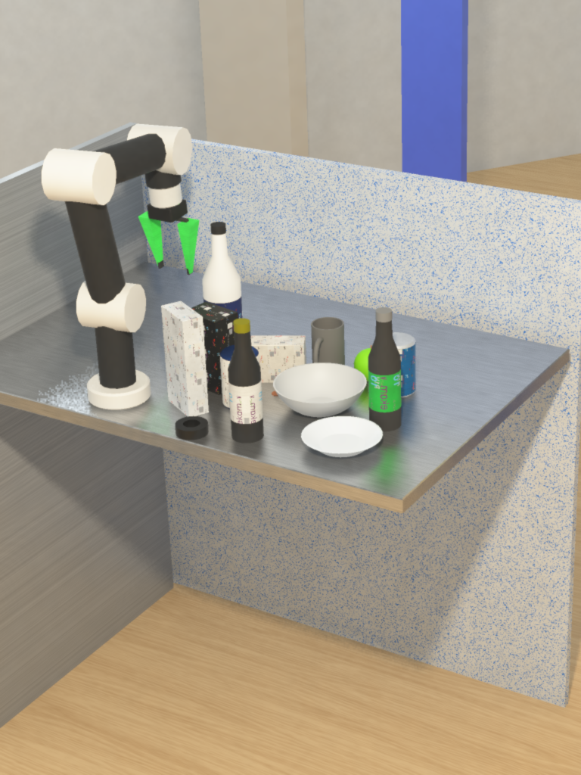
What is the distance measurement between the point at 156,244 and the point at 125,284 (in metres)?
0.290

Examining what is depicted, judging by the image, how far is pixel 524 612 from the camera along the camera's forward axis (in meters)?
3.757

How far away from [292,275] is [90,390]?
70.0 centimetres

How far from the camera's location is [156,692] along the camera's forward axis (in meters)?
3.913

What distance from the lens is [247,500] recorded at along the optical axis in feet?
13.405

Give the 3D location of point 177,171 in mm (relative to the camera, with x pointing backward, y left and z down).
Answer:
(-3280, 223, -425)

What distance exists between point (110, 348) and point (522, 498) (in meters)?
1.016

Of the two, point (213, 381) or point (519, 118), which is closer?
point (213, 381)

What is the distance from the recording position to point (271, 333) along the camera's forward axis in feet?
11.535

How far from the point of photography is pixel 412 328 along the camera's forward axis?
11.529ft

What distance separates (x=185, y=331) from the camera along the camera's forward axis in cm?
309.3

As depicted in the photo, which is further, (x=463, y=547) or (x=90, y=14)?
(x=90, y=14)

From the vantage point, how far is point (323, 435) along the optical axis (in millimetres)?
3070

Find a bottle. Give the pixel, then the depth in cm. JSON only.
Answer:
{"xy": [384, 375], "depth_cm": 303.9}

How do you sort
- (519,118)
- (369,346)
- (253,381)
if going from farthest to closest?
1. (519,118)
2. (369,346)
3. (253,381)

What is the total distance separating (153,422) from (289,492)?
901 mm

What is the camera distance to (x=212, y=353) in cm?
322.4

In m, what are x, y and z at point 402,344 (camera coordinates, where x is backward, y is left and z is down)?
(-3.171, -0.214, -0.081)
